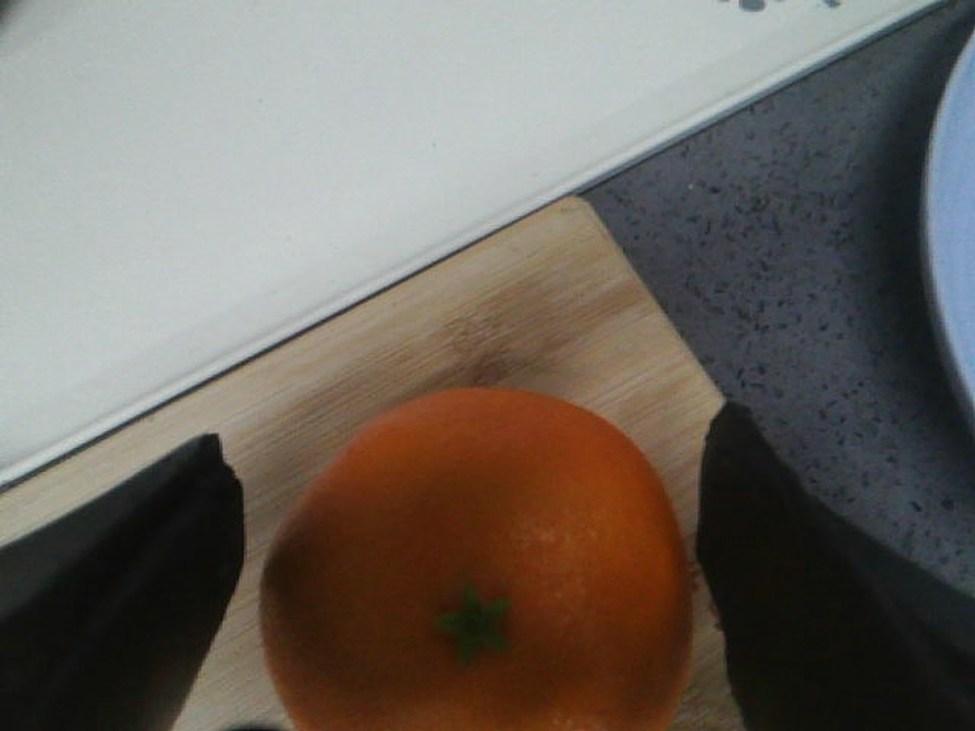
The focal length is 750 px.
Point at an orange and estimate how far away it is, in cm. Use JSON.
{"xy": [479, 570], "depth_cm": 10.1}
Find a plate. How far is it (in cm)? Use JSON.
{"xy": [949, 175], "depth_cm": 17.6}
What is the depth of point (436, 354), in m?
0.182
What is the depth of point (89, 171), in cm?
21.4
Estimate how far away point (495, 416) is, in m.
0.118
